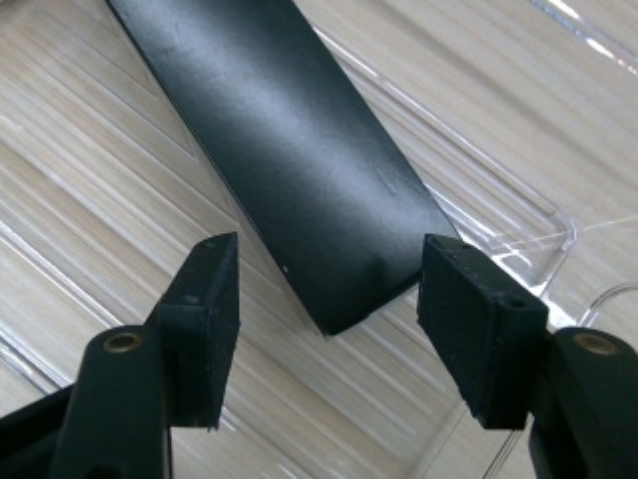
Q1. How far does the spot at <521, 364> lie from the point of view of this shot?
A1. About 75 millimetres.

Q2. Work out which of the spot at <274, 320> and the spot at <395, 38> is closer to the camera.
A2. The spot at <274, 320>.

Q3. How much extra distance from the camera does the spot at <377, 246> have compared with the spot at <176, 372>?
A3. About 62 millimetres.

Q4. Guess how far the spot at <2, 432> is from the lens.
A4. About 58 millimetres.

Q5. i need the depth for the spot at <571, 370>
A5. About 64 millimetres.

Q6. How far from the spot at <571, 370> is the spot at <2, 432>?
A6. About 81 millimetres.

